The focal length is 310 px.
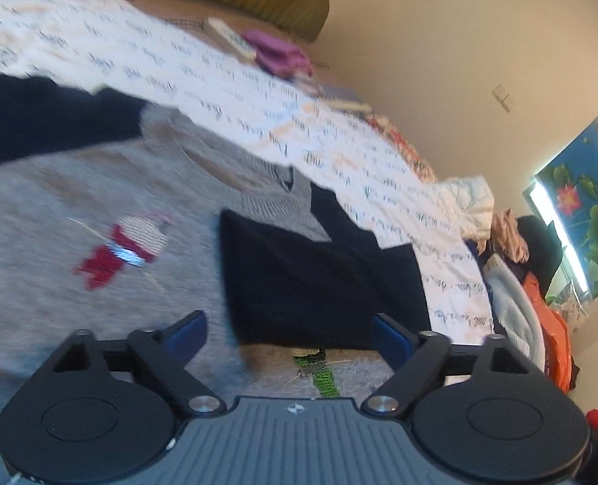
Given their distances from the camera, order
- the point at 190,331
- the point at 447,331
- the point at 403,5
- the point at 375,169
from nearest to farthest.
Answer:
the point at 190,331 < the point at 447,331 < the point at 375,169 < the point at 403,5

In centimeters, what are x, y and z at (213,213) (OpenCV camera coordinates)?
(-6.6, -2.3, 23.0)

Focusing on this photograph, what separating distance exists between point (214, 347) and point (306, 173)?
27.1 centimetres

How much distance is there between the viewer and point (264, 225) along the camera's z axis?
24.6cm

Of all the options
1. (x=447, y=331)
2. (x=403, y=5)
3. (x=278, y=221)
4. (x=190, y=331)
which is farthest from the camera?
(x=403, y=5)

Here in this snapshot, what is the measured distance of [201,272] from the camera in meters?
0.192

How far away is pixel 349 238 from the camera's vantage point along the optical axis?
1.137 ft

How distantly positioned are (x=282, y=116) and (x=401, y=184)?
27.8 cm

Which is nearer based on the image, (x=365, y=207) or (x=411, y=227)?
(x=365, y=207)

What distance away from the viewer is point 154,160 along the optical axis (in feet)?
0.701

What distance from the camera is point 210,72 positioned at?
0.367 meters

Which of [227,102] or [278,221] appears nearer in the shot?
[278,221]

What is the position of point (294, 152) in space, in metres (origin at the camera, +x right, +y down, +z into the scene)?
(-0.006, -0.120, 0.393)

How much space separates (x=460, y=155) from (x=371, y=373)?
1.832 meters

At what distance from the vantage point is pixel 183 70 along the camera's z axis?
1.061 feet

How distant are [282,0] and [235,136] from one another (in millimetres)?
1325

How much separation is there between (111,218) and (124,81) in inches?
7.16

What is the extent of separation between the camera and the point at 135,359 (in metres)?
0.080

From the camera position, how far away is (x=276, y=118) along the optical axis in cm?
40.8

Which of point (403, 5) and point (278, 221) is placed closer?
point (278, 221)

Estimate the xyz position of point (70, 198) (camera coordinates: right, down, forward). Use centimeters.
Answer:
(-14.1, -2.8, 14.7)

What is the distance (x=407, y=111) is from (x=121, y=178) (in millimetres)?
1874

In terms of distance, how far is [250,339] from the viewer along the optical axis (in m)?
0.188
